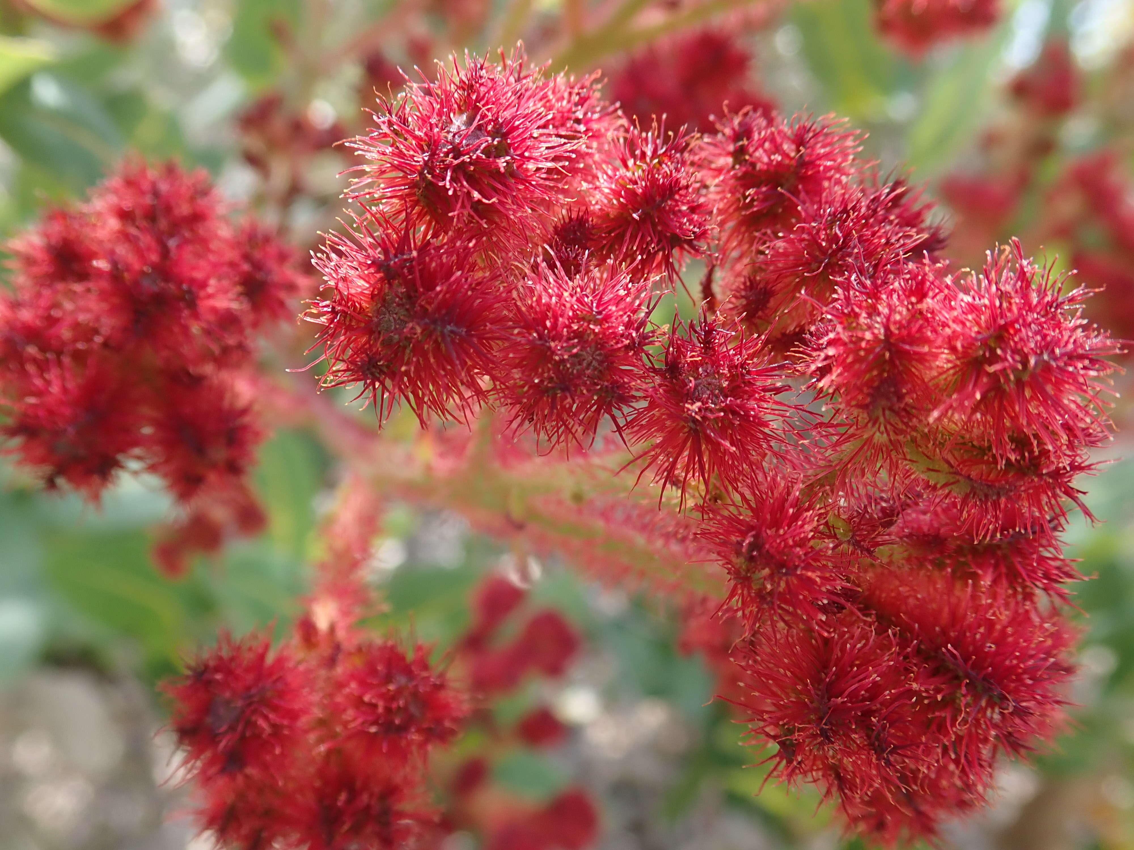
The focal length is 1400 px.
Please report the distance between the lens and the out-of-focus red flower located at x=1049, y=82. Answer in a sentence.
I'd estimate 205 millimetres.
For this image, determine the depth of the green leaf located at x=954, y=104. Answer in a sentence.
It's roughly 191 millimetres from the lens.
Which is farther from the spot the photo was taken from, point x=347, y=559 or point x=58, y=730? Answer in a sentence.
It's point x=58, y=730.
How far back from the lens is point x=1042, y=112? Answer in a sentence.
The depth is 206 millimetres.
